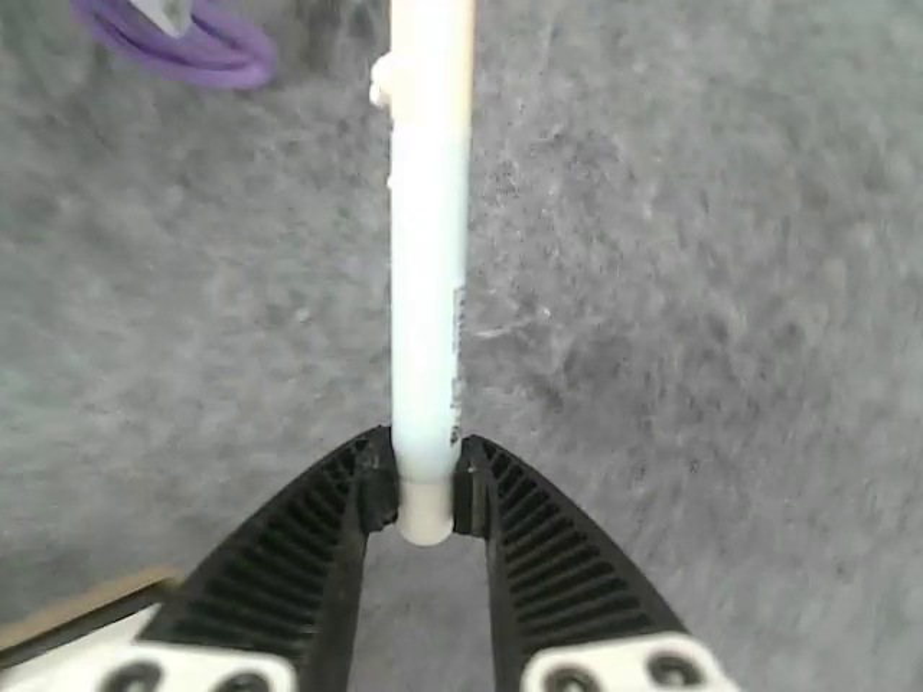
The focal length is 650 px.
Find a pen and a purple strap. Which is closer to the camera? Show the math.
Pen: at (429, 232), depth ≈ 10.6 cm
Purple strap: at (189, 41), depth ≈ 19.7 cm
Comparison: 10.6 < 19.7
Answer: pen
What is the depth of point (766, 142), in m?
0.235
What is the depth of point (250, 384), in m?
0.218
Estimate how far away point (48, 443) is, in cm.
21.1
